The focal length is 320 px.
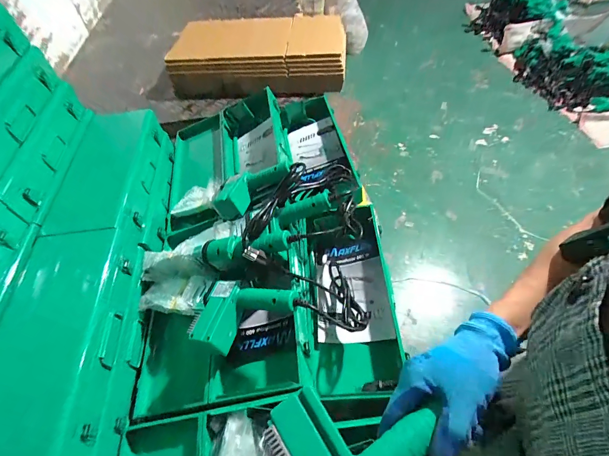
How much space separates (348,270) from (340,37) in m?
0.80

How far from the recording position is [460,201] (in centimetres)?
154.2

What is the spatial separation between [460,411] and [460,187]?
4.849 ft

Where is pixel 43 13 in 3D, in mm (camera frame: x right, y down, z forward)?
(-845, -693, 1033)

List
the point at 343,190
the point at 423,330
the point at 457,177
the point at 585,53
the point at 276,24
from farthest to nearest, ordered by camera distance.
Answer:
1. the point at 585,53
2. the point at 457,177
3. the point at 423,330
4. the point at 276,24
5. the point at 343,190

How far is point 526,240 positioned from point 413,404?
1.43 meters

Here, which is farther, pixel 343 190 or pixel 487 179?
pixel 487 179

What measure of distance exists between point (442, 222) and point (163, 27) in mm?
1617

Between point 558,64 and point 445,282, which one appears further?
point 558,64

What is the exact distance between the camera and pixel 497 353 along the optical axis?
0.30 metres

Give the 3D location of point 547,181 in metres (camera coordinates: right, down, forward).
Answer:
(1.225, -0.234, 1.613)

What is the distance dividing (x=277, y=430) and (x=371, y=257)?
41.1cm

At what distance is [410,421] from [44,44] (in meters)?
1.45

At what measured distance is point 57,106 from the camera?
67.6 cm

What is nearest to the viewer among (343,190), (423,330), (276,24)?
(343,190)

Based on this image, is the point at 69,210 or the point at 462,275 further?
the point at 462,275

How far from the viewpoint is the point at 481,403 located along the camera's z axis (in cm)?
27.4

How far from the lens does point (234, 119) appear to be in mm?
850

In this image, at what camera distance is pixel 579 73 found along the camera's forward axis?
2.00 metres

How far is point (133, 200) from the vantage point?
711 millimetres

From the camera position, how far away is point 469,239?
4.723ft

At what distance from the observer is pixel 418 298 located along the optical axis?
4.363 ft

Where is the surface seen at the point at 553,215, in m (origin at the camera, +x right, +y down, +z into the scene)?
(1.161, -0.060, 1.488)
